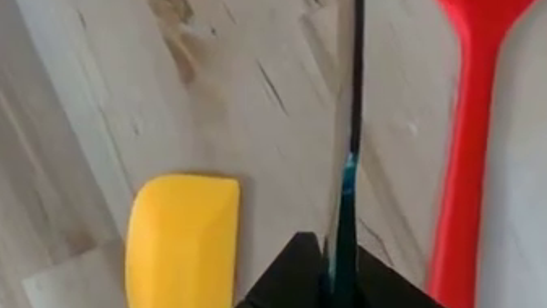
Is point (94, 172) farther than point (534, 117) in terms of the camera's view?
Yes

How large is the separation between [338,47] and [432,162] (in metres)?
0.050

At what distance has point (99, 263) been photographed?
199 millimetres

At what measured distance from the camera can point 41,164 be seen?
0.663ft

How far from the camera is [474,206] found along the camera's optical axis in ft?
0.566

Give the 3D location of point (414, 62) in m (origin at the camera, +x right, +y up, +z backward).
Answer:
(0.047, 0.030, -0.175)

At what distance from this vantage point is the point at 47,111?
0.659ft

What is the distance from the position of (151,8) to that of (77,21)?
3.0 cm

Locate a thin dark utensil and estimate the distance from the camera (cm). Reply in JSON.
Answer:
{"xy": [359, 72], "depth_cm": 17.9}

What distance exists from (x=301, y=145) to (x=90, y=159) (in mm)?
80

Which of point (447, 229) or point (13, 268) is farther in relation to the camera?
point (13, 268)

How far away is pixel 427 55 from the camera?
0.572 feet

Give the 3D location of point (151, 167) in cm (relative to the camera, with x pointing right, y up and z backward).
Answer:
(-4.5, -0.5, -19.4)

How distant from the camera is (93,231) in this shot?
199 millimetres

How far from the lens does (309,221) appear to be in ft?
0.600

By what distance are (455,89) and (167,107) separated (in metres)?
0.100

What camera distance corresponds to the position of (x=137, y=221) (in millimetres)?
193
